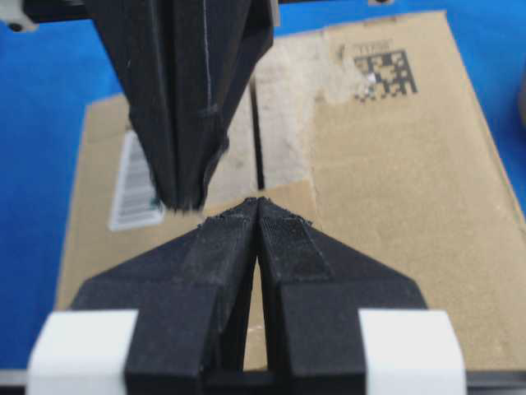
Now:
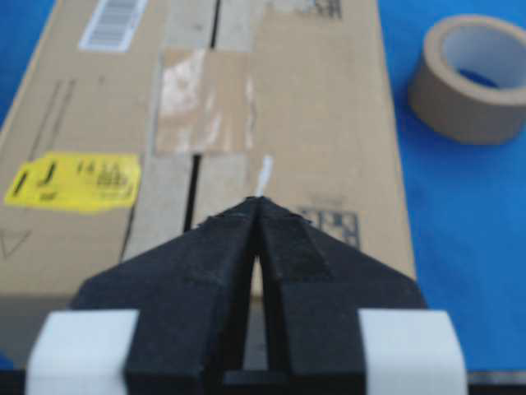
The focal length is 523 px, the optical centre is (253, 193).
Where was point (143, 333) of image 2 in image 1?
on the gripper
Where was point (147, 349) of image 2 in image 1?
on the gripper
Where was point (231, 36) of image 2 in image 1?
[280, 166]
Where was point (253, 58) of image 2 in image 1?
[315, 192]
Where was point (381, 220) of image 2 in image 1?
out of view
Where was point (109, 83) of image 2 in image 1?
hidden
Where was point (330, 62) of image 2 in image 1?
[420, 167]
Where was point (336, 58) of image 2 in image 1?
[426, 157]
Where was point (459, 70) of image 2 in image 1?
out of view
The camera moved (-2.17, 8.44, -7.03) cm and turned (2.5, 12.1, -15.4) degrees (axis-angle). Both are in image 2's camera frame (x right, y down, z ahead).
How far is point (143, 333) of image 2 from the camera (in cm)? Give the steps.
Match in image 1: it moves with the camera, so can't triangulate
Depth by eye: about 6.4 cm
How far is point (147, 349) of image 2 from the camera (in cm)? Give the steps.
Match in image 1: it moves with the camera, so can't triangulate
Depth by eye: about 6.1 cm
